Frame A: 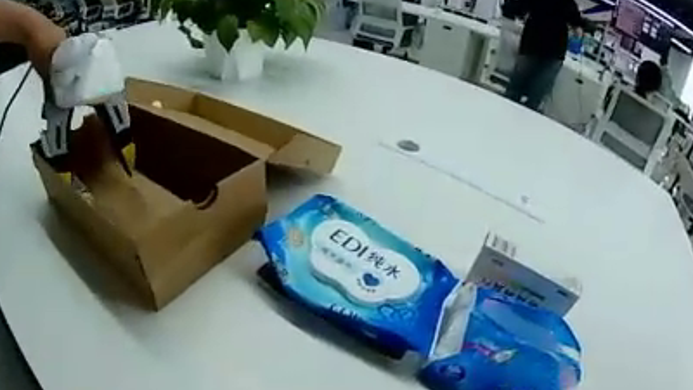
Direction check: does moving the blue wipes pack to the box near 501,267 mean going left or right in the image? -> Right.
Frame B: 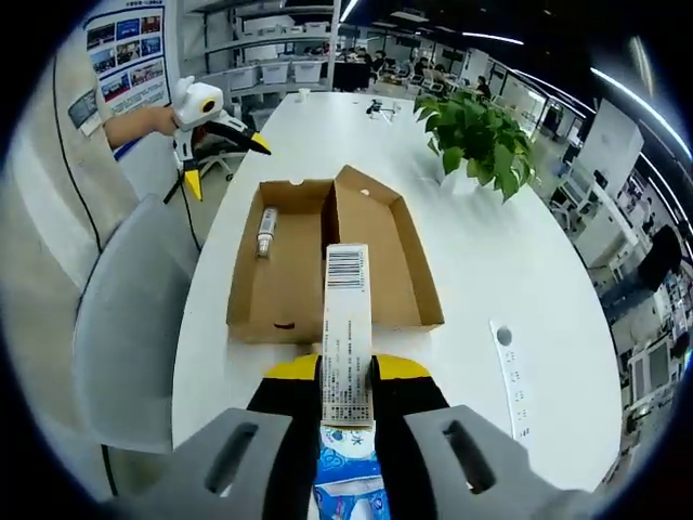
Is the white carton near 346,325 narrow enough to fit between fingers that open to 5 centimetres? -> Yes.
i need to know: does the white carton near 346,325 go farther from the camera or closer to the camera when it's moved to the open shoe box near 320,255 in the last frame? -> Farther.
